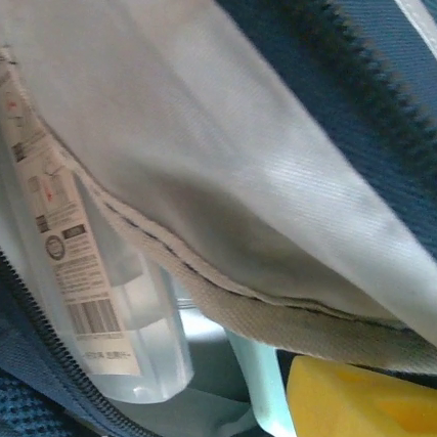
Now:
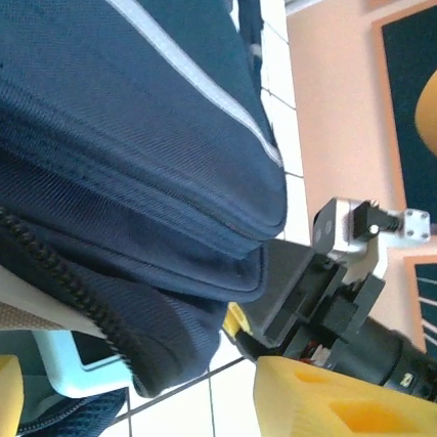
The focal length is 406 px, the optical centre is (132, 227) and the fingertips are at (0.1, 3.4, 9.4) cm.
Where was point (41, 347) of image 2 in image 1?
[248, 370]
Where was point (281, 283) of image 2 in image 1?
out of view
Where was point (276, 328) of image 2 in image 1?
out of view
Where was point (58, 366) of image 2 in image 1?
[267, 400]
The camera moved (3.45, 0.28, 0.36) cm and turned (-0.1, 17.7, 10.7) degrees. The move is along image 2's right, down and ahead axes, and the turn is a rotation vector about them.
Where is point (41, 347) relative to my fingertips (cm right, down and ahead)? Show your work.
Match in image 1: (248, 370)
Lens distortion: small
Without the rotation = (248, 370) rotated by (0.1, -17.7, -10.7) degrees = (143, 351)
Shift in x = 143 - 41 = 102 px
Pixels from centre = 143 - 132 = 11 px
Depth = (focal length * move right - pixels from centre * move ahead) / shift = (406 * 3.45 - 11 * 0.36) / 102 = (1400.7 - 3.96) / 102 = 1396.74 / 102 = 13.7 cm
Right of the camera = (x - centre x) * depth / focal length = (41 - 132) * 13.7 / 406 = -3.1 cm
Down from the camera = (y - centre y) * depth / focal length = (347 - 227) * 13.7 / 406 = 4.0 cm
Offset = (right, down, depth) - fingertips = (-3.1, 4.0, 13.7) - (0.1, 3.4, 9.4) = (-3.2, 0.6, 4.3) cm
Would the fingertips close on that exact spot? no
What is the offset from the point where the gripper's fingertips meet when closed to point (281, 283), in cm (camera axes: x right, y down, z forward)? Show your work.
Match in image 1: out of view, so can't triangulate
Depth by eye ~ 23.0 cm
Right of the camera = (x - centre x) * depth / focal length = (281 - 132) * 23.0 / 406 = 8.4 cm
Down from the camera = (y - centre y) * depth / focal length = (283 - 227) * 23.0 / 406 = 3.2 cm
Offset = (right, down, depth) - fingertips = (8.4, 3.2, 23.0) - (0.1, 3.4, 9.4) = (8.3, -0.2, 13.6) cm
Would the fingertips close on that exact spot? no
